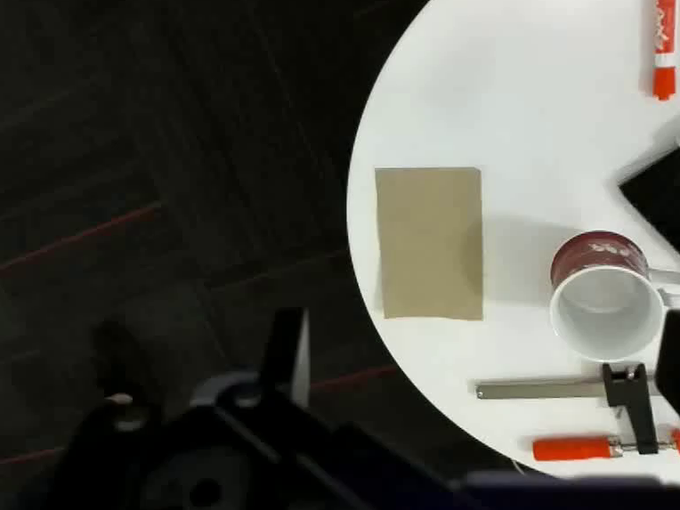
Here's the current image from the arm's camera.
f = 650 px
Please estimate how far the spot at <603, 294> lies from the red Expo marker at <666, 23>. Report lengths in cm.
The distance is about 24.3 cm.
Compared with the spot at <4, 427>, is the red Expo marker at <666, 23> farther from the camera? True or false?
false
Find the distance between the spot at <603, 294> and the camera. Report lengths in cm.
I'd say 61.4 cm.
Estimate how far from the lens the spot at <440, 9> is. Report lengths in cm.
About 58.7 cm from the camera.
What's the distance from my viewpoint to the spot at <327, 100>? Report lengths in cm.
The spot at <327, 100> sits about 138.9 cm away.
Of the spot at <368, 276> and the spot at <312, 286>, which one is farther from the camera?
The spot at <312, 286> lies farther out.
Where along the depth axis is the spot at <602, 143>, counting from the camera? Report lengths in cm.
59.3 cm.
